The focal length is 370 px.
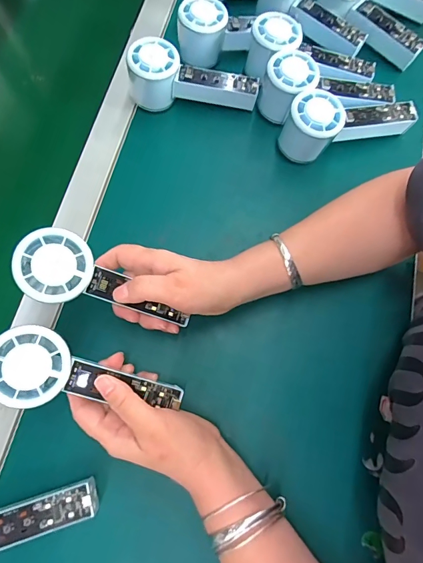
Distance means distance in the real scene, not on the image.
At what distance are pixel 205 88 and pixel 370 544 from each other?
48.2 centimetres

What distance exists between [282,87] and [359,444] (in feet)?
1.21

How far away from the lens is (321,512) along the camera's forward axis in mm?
337

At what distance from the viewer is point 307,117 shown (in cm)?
38.4

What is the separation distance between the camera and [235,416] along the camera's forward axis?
0.36 meters

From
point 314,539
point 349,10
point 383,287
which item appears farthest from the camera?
point 349,10

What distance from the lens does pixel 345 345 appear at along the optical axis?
1.229 feet

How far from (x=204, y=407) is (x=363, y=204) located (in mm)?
243

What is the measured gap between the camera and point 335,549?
32.6cm

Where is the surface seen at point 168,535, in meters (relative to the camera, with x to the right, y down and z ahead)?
(-0.039, 0.226, 0.341)

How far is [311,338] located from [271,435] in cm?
10.0

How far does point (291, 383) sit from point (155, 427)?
154mm

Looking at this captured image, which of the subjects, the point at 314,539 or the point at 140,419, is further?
the point at 314,539

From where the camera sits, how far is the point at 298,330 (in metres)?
0.38

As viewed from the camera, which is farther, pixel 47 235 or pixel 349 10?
pixel 349 10

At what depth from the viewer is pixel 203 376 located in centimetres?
37.2

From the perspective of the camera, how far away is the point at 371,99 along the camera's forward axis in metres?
0.43

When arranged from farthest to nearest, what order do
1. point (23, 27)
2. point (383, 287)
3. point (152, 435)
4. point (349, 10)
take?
1. point (23, 27)
2. point (349, 10)
3. point (383, 287)
4. point (152, 435)

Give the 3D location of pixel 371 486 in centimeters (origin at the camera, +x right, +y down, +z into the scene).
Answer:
(14.3, 18.3, 34.4)

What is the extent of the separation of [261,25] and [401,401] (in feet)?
1.37

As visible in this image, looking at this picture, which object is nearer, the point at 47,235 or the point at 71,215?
the point at 47,235

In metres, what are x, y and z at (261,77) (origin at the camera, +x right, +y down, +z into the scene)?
(0.059, -0.241, 0.437)

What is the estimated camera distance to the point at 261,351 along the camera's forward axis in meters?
0.38
